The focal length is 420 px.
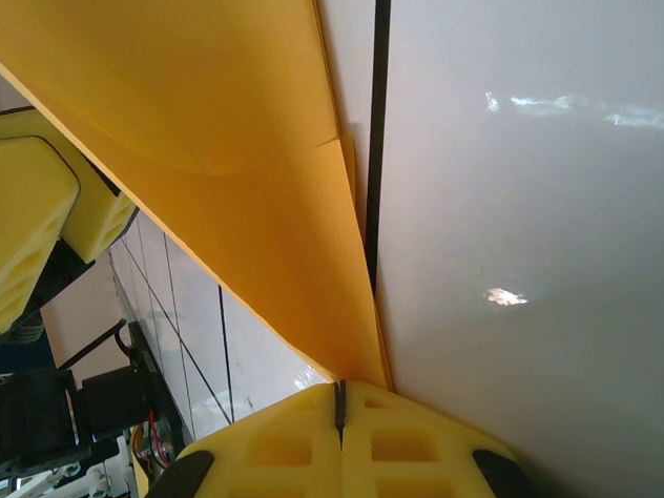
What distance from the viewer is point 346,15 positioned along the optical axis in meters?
0.076

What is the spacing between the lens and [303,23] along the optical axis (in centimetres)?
7.7

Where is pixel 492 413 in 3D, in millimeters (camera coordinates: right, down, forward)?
(26, 27, 66)

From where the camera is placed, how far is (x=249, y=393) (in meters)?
0.175

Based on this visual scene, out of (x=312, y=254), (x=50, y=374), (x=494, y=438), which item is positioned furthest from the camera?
(x=50, y=374)

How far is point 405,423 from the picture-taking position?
0.230 ft

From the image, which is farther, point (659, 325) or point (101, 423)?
point (101, 423)

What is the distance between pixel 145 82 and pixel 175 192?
0.069 feet

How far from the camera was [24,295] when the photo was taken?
0.121 metres

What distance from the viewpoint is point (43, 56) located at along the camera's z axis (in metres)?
0.071

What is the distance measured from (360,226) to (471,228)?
0.090ft

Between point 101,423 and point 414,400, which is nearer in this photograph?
point 414,400

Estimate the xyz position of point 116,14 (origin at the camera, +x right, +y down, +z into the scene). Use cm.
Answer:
(-3.8, -4.2, 7.4)

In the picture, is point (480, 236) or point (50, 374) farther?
point (50, 374)

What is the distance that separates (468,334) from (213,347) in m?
0.170

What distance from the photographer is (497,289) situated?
61 mm

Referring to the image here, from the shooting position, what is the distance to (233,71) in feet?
0.263

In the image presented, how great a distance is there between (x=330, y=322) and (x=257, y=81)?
0.169 feet

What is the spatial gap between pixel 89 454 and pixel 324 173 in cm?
44.2

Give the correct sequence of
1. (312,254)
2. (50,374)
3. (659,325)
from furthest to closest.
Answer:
(50,374) > (312,254) > (659,325)

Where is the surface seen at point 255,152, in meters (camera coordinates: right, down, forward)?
(-0.016, -0.020, 0.086)

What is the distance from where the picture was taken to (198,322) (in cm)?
23.0
